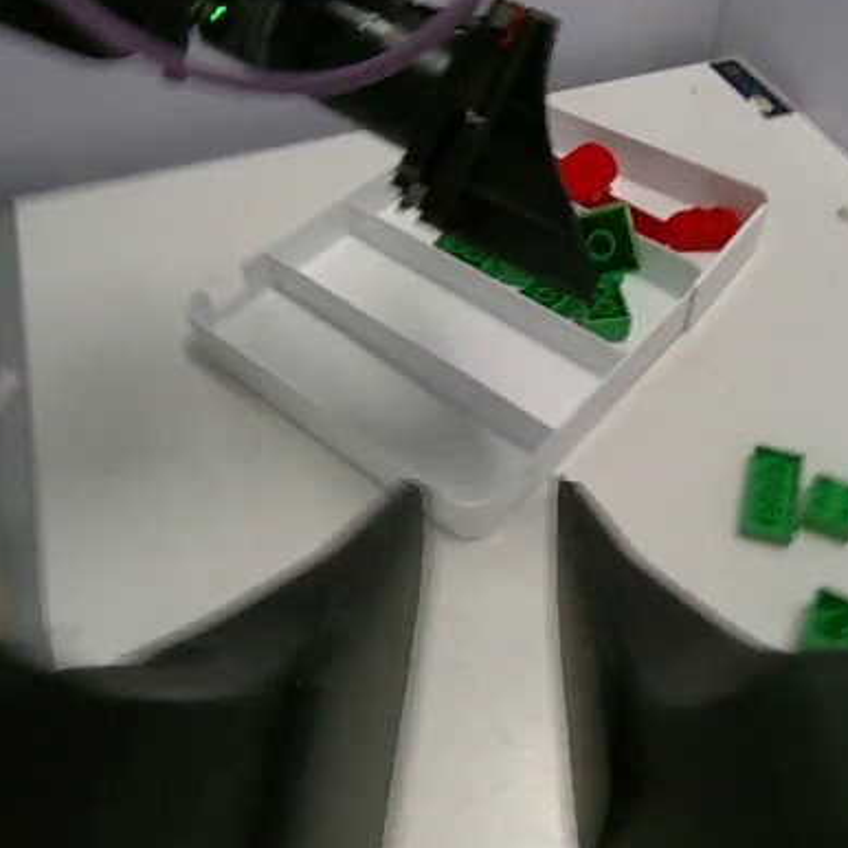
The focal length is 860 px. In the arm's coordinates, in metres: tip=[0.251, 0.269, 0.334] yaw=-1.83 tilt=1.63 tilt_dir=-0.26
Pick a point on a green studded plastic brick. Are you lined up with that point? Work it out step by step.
Green studded plastic brick: pixel (772, 475)
Where the gripper would land if lowered straight down: below the image
Gap right in the image ≈ 0.173 m
Gap up in the image ≈ 0.242 m
Image right, in the arm's axes = (cos(yaw), sin(yaw)) = (cos(-1.83), sin(-1.83)) = (-0.256, -0.967)
Image up, in the arm's axes = (-sin(yaw), cos(yaw)) = (0.967, -0.256)
Move = gap right × image right + gap up × image up = 0.173 × (-0.256, -0.967) + 0.242 × (0.967, -0.256) = (0.190, -0.229) m
Target = tip + move = (0.251, 0.269) + (0.190, -0.229) = (0.441, 0.040) m
Distance to move = √(0.190² + (-0.229)²) = 0.298 m
Lined up (within 0.02 m)? 0.298 ≥ 0.02, so no
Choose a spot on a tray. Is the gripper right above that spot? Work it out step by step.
Tray: pixel (420, 365)
Where the gripper would land if lowered straight down: below the image
Gap right in the image ≈ -0.051 m
Gap up in the image ≈ 0.327 m
Image right, in the arm's axes = (cos(yaw), sin(yaw)) = (cos(-1.83), sin(-1.83)) = (-0.256, -0.967)
Image up, in the arm's axes = (-sin(yaw), cos(yaw)) = (0.967, -0.256)
Move = gap right × image right + gap up × image up = -0.051 × (-0.256, -0.967) + 0.327 × (0.967, -0.256) = (0.329, -0.034) m
Target = tip + move = (0.251, 0.269) + (0.329, -0.034) = (0.580, 0.235) m
Distance to move = √(0.329² + (-0.034)²) = 0.331 m
Lined up (within 0.02 m)? 0.331 ≥ 0.02, so no
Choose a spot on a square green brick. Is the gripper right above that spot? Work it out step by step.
Square green brick: pixel (840, 622)
Where the gripper would land if lowered straight down: below the image
Gap right in the image ≈ 0.192 m
Gap up in the image ≈ 0.142 m
Image right, in the arm's axes = (cos(yaw), sin(yaw)) = (cos(-1.83), sin(-1.83)) = (-0.256, -0.967)
Image up, in the arm's axes = (-sin(yaw), cos(yaw)) = (0.967, -0.256)
Move = gap right × image right + gap up × image up = 0.192 × (-0.256, -0.967) + 0.142 × (0.967, -0.256) = (0.088, -0.222) m
Target = tip + move = (0.251, 0.269) + (0.088, -0.222) = (0.339, 0.047) m
Distance to move = √(0.088² + (-0.222)²) = 0.239 m
Lined up (within 0.02 m)? 0.239 ≥ 0.02, so no
